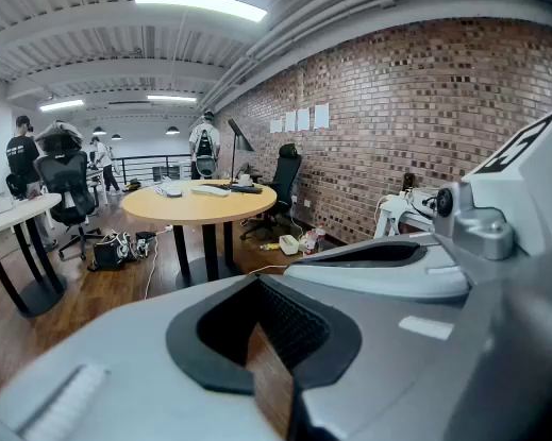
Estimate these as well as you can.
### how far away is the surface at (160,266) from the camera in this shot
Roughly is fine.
128 cm.

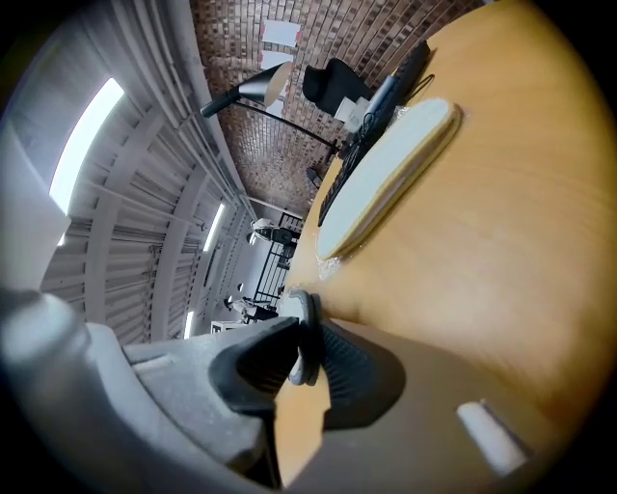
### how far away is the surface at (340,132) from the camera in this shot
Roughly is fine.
145 cm.

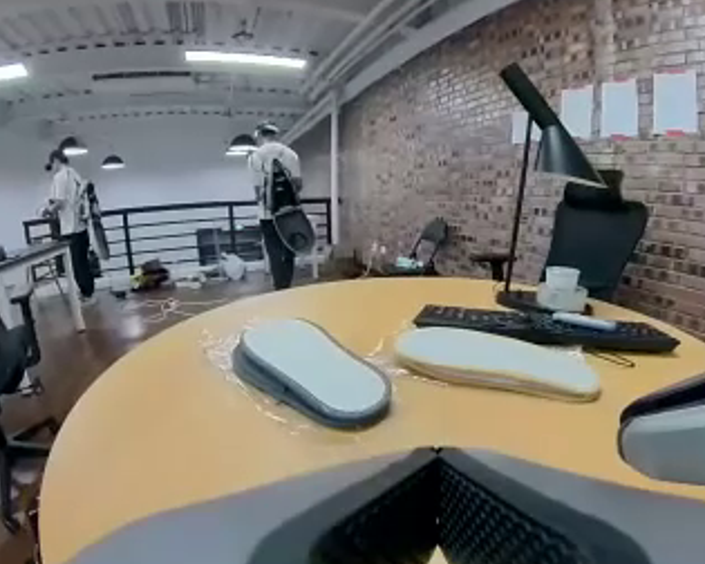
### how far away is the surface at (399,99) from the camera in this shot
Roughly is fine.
329 cm.

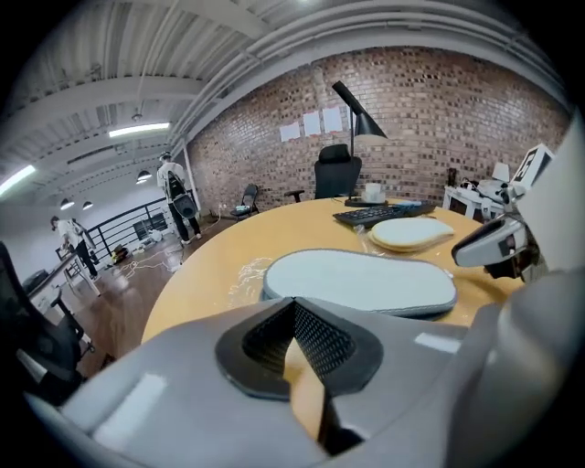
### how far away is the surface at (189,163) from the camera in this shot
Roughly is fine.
338 cm.

